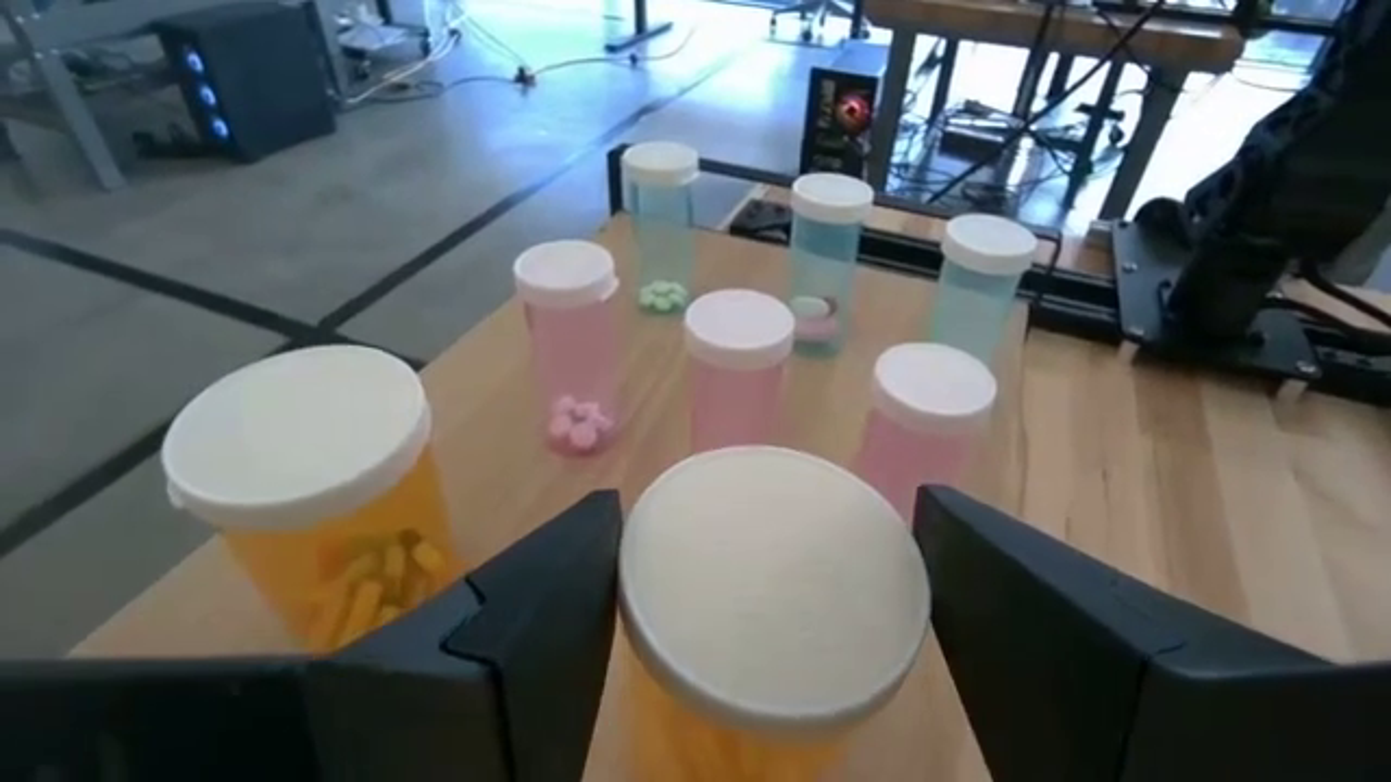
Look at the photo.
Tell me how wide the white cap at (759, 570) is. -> approx. 0.043 metres
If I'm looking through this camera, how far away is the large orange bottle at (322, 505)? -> approx. 0.118 metres
